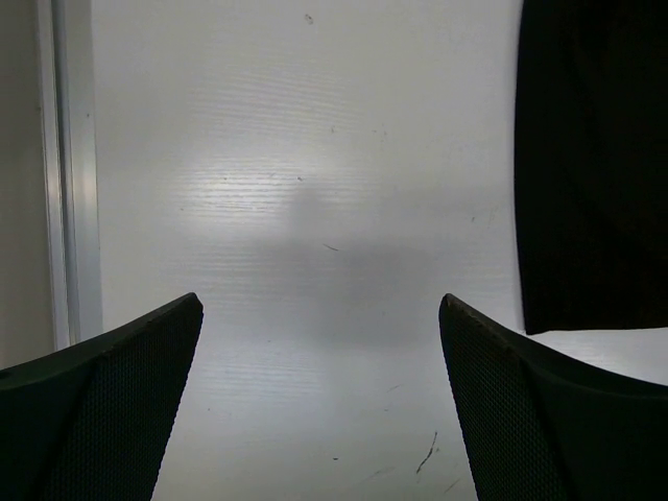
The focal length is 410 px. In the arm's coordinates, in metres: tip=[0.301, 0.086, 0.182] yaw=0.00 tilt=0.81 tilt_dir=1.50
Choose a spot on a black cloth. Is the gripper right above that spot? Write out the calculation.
Black cloth: at (592, 60)
Where the gripper would land: (311, 259)
Offset right in the image ≈ 0.216 m
Offset up in the image ≈ 0.156 m
Image right, in the arm's axes = (cos(yaw), sin(yaw)) = (cos(0.00), sin(0.00)) = (1.000, 0.000)
Image up, in the arm's axes = (-sin(yaw), cos(yaw)) = (0.000, 1.000)
Move = offset right × image right + offset up × image up = 0.216 × (1.000, 0.000) + 0.156 × (0.000, 1.000) = (0.216, 0.156) m
New position = tip + move = (0.301, 0.086) + (0.216, 0.156) = (0.517, 0.242) m
Length of the move = √(0.216² + 0.156²) = 0.266 m
Lined up (within 0.02 m)? 0.266 ≥ 0.02, so no
